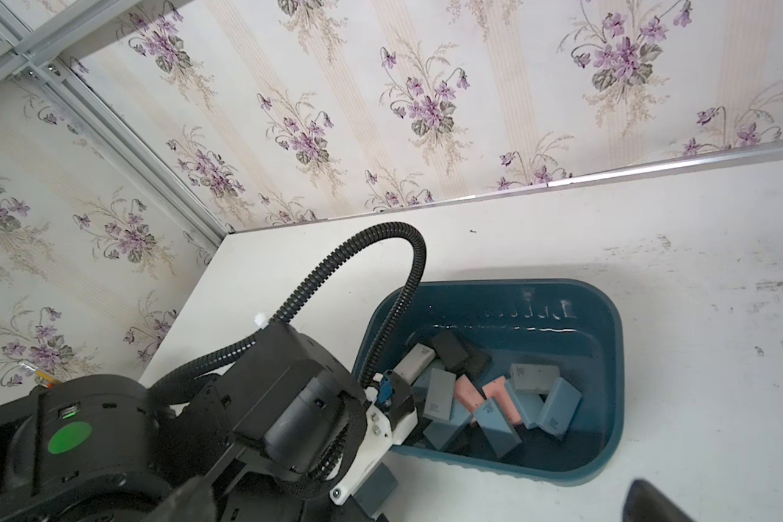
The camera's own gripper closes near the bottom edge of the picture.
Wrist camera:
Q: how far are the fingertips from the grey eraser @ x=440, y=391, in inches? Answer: 12.2 inches
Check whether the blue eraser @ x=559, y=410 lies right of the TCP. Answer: Yes
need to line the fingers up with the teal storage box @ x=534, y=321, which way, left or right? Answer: Right
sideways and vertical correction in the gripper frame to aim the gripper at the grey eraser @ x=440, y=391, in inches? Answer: Right: 1.1 inches; down: 7.4 inches
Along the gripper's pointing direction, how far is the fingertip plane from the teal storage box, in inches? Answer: 11.5 inches
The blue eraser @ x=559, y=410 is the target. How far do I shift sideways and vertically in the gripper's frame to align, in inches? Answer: Right: 5.0 inches; down: 6.8 inches
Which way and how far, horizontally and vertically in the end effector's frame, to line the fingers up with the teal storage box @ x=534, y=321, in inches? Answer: Right: 4.9 inches; down: 5.7 inches
